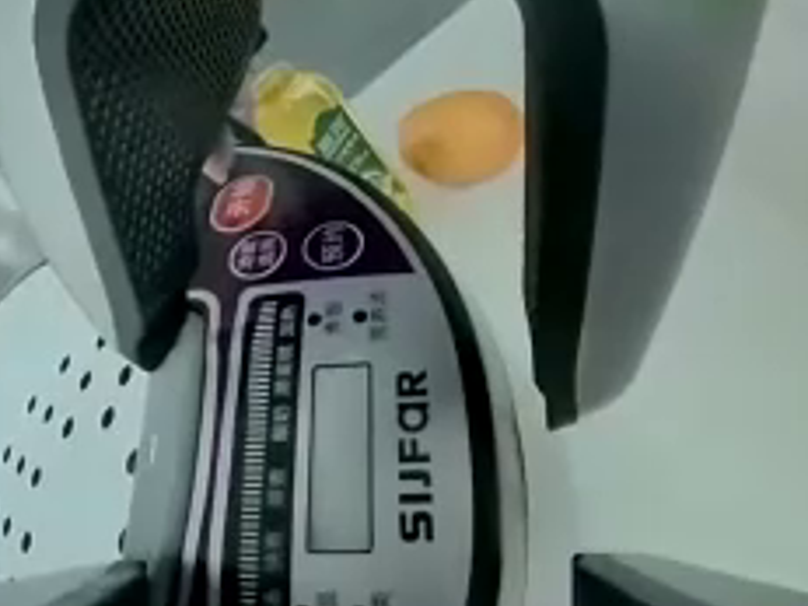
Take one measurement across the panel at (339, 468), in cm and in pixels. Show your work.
Real span ≈ 3.9 cm
Edges: (339, 366), (339, 551)
Apparent span = 551 - 366 = 185 px
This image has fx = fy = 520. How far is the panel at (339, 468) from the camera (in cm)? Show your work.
Depth = focal length × real span / apparent span = 520 × 3.9 / 185 = 11.0 cm
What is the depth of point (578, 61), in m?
0.08
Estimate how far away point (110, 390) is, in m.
0.25
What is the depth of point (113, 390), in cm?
25.0
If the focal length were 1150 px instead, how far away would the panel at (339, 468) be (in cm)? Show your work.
Depth = focal length × real span / apparent span = 1150 × 3.9 / 185 = 24.2 cm
